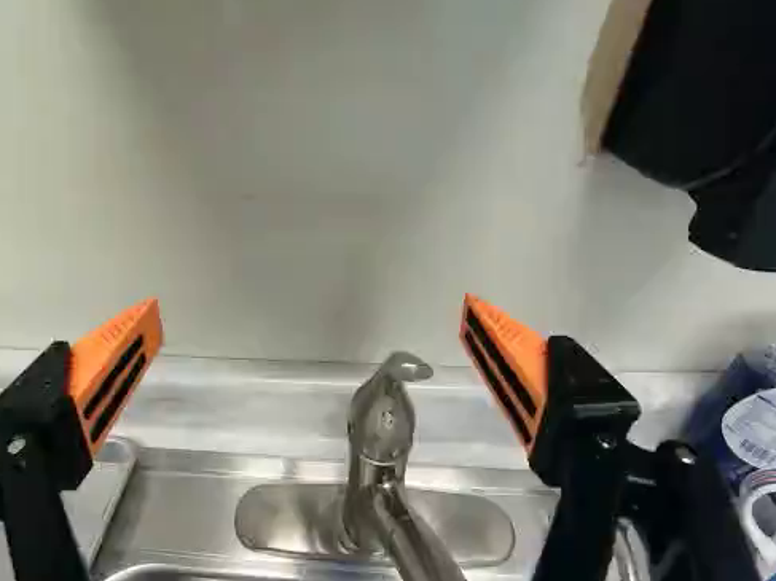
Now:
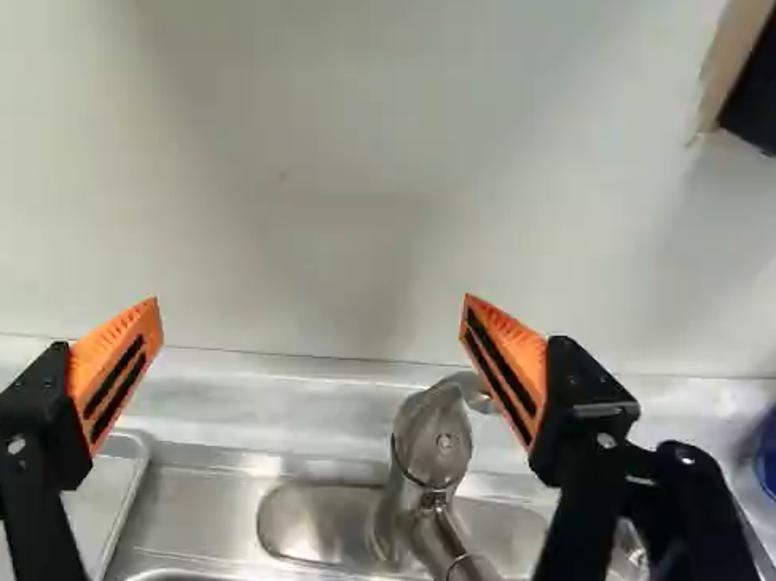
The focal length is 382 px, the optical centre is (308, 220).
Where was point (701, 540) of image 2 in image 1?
on the gripper
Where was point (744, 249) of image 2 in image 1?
[647, 251]
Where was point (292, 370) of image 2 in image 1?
[268, 373]
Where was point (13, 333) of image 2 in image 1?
[6, 347]
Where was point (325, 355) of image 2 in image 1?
[299, 359]
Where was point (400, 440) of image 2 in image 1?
[354, 423]
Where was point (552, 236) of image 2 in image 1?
[482, 243]
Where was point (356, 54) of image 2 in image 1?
[307, 97]
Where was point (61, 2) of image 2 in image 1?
[67, 57]
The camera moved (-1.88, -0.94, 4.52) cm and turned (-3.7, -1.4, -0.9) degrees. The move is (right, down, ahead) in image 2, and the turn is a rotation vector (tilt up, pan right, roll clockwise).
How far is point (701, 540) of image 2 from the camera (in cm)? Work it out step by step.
In image 1: it moves with the camera, so can't triangulate
Estimated depth ≈ 8.0 cm
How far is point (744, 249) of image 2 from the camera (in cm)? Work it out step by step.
In image 1: (647, 251)
Lens distortion: too large to triangulate
Estimated depth ≈ 25.6 cm
